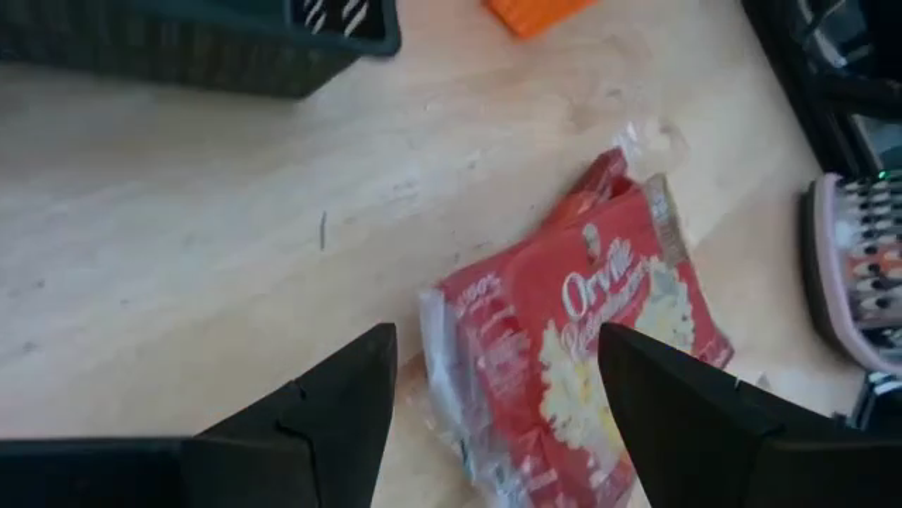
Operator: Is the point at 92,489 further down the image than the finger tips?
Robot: Yes.
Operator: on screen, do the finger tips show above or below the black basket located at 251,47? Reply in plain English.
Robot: In the picture, the finger tips are below the black basket located at 251,47.
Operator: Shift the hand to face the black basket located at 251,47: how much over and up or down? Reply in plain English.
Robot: Slide 6.6 cm to the left and 6.7 cm up.
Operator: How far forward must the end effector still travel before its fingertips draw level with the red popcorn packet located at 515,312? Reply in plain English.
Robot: Something like 4.3 cm.
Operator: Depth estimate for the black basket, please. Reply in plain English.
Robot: The camera is 12.3 cm from the black basket.
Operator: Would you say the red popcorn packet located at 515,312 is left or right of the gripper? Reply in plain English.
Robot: Going by the photo, right.
